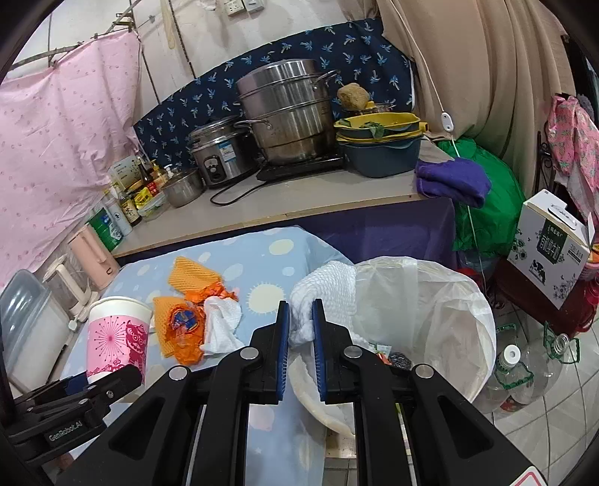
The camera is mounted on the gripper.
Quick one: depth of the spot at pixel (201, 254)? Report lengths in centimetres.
approx. 53.9 cm
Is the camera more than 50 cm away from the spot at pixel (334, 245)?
yep
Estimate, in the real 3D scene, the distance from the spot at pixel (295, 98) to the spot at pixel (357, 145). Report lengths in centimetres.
approx. 23.7 cm
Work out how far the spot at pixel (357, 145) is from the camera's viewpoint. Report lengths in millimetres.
approx. 498 mm
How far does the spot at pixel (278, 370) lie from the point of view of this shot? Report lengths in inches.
approx. 2.8 in
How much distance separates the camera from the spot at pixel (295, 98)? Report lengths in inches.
approx. 21.5 in
